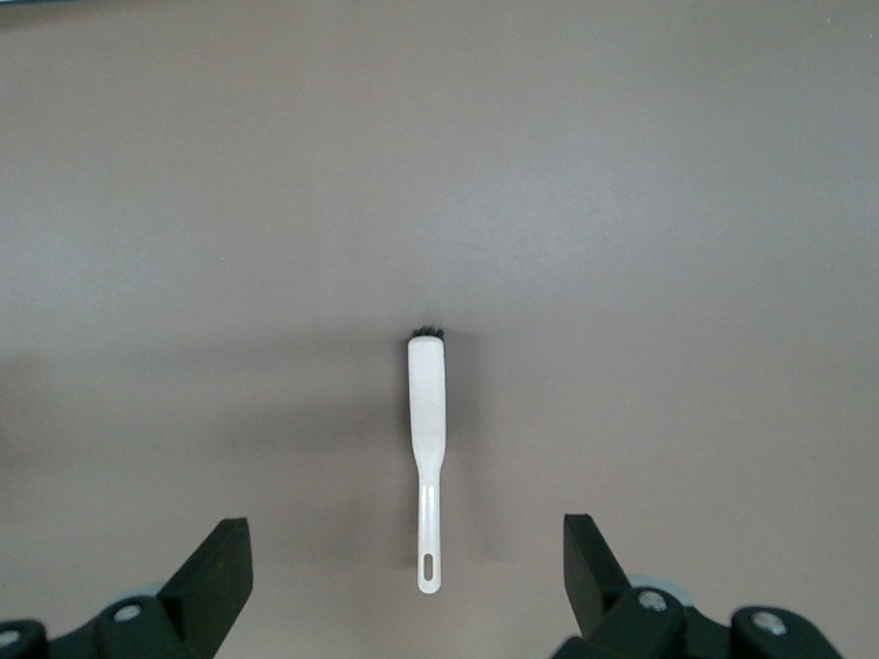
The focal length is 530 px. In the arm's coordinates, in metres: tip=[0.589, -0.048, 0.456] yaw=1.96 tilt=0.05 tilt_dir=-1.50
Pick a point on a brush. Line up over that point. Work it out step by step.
Brush: at (426, 343)
Spot straight below the gripper: (449, 343)
Gap right in the picture ≈ -0.024 m
Gap up in the picture ≈ 0.004 m
Picture right, in the arm's axes = (cos(yaw), sin(yaw)) = (cos(1.96), sin(1.96)) = (-0.379, 0.925)
Picture up, in the arm's axes = (-sin(yaw), cos(yaw)) = (-0.925, -0.379)
Move = gap right × picture right + gap up × picture up = -0.024 × (-0.379, 0.925) + 0.004 × (-0.925, -0.379) = (0.005, -0.024) m
Target = tip + move = (0.589, -0.048) + (0.005, -0.024) = (0.594, -0.072) m
Distance to move = √(0.005² + (-0.024)²) = 0.025 m
Lined up before moving (within 0.02 m)? 0.025 ≥ 0.02, so no
